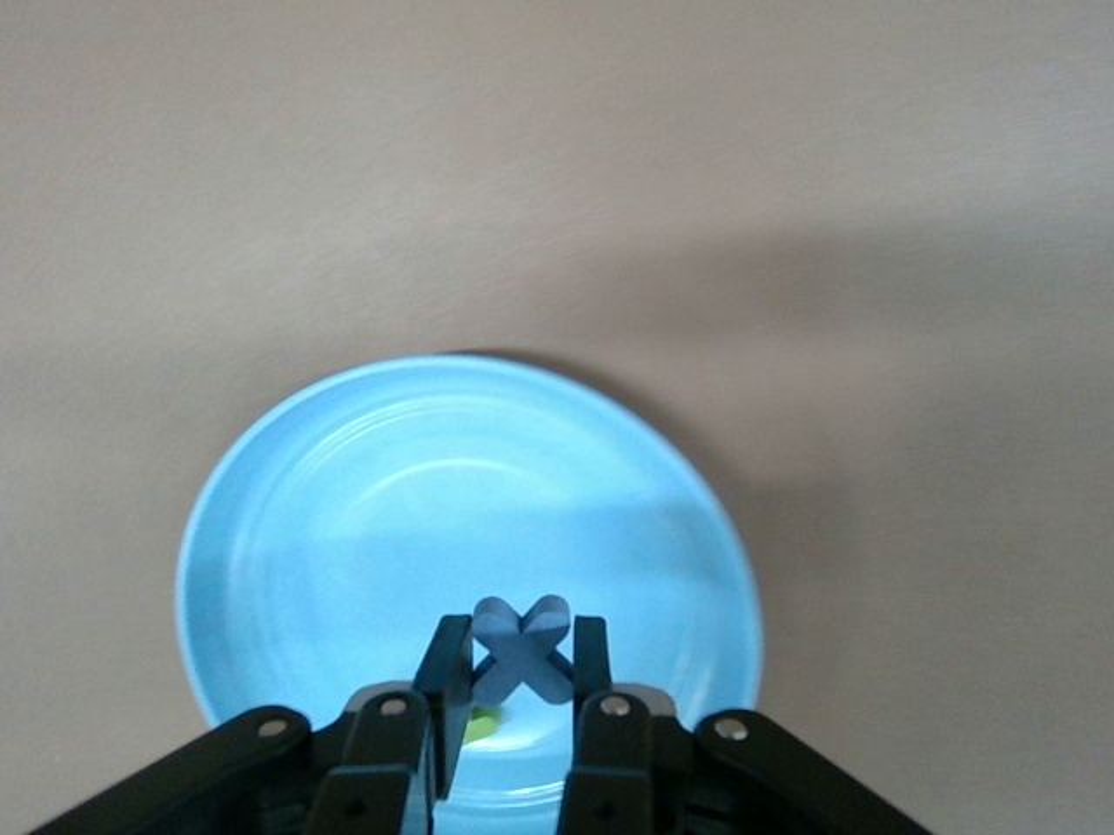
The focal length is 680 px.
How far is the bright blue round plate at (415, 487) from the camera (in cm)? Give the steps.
Physical size ≈ 18.3 cm
Edge pixels: (185, 541), (737, 541)
Apparent size = 737 - 185 = 552 px
Distance from the camera = focal length · physical size / apparent size = 680 · 18.3 / 552 = 22.5 cm
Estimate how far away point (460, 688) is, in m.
0.144
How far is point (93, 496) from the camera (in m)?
0.258
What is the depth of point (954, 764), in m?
0.249
